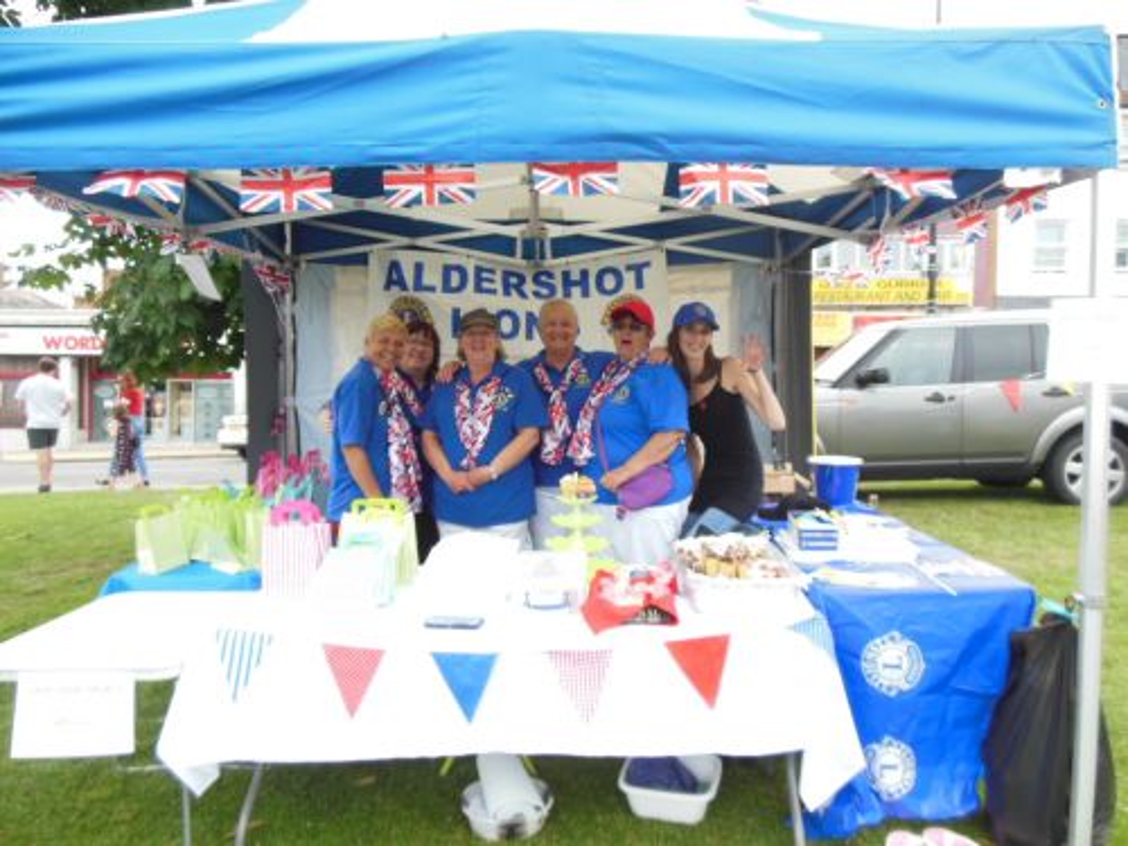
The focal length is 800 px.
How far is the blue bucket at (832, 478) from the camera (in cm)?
330.9
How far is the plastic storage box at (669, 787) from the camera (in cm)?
235.9
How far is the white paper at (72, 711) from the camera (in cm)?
183.4
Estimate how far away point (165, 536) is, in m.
2.528
